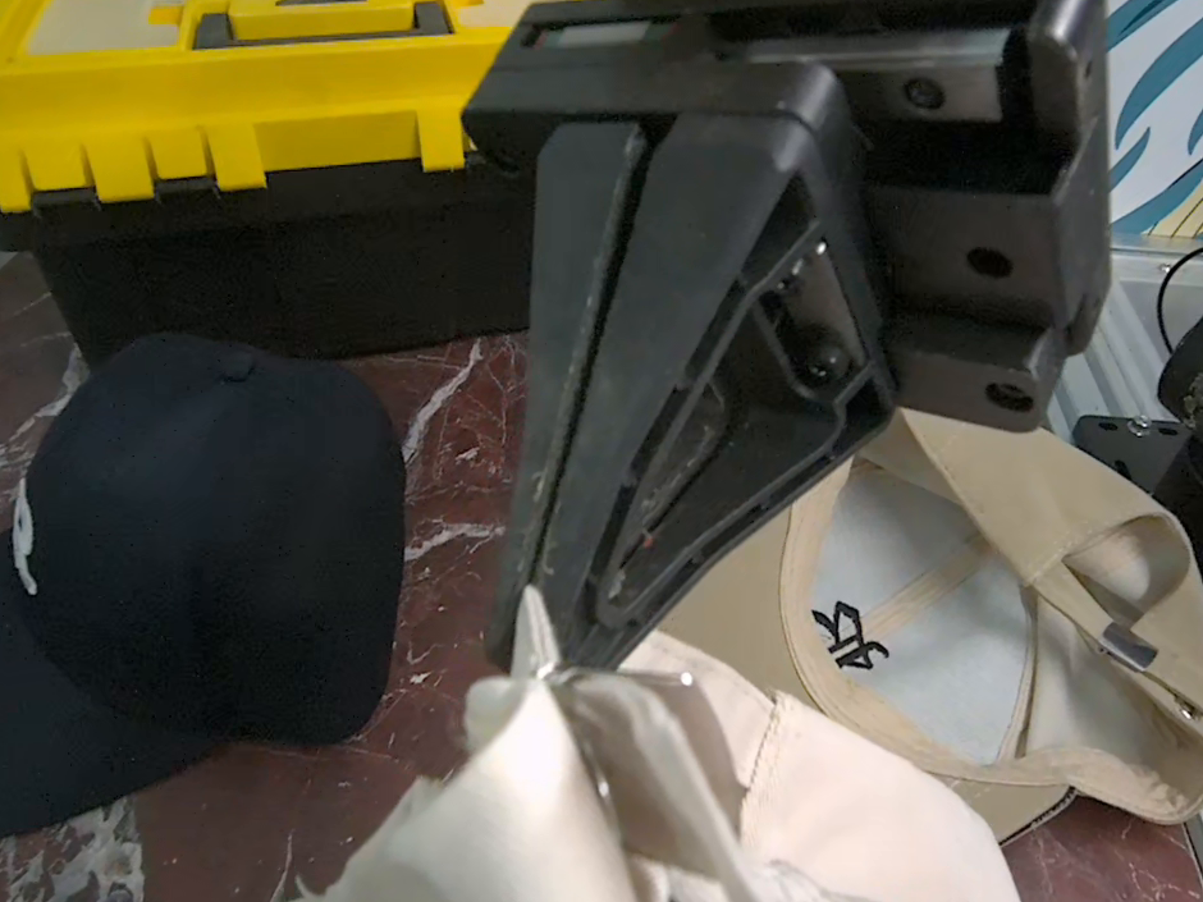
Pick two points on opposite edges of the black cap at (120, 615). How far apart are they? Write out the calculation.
True span ~ 14.8 cm
Edges: (62, 413), (167, 776)
Apparent span = sqrt((167 - 62)**2 + (776 - 413)**2) = 378 px
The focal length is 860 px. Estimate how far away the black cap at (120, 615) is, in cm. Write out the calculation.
Depth = focal length * true span / apparent span = 860 * 14.8 / 378 = 33.7 cm
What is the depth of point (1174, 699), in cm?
35.9
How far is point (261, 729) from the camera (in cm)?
36.2
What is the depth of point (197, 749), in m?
0.364
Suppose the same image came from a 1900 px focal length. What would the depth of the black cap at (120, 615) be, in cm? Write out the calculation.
Depth = focal length * true span / apparent span = 1900 * 14.8 / 378 = 74.4 cm
